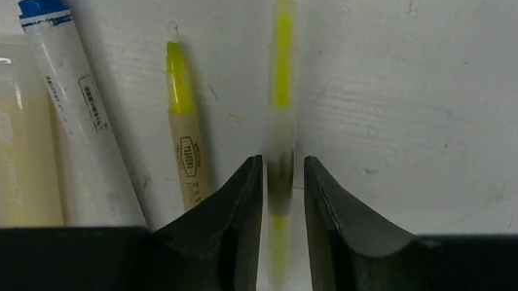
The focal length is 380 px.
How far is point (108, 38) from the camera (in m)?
0.14
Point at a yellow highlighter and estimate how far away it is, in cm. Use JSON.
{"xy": [183, 111], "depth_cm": 14.2}
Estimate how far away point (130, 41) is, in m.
0.14
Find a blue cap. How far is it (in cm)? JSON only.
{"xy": [47, 4], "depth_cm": 12.5}
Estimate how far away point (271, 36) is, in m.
0.14
